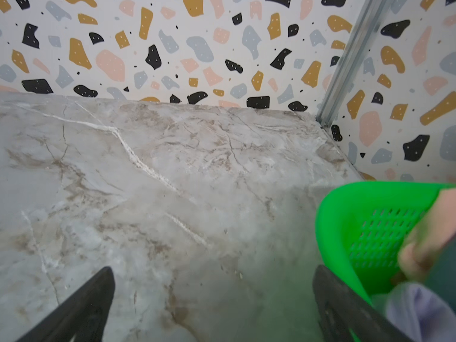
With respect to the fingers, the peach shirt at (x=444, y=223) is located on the right.
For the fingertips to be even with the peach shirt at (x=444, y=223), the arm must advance five centimetres.
